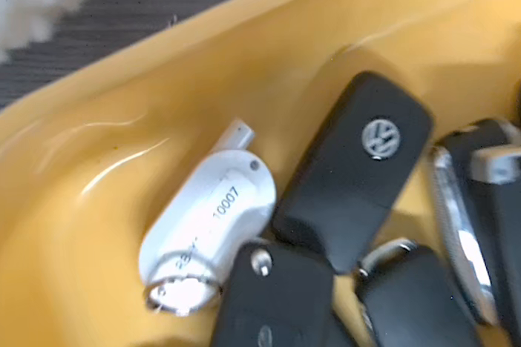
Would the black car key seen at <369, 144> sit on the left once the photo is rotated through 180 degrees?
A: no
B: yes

B

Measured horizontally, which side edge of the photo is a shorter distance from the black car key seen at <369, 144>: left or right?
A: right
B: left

A

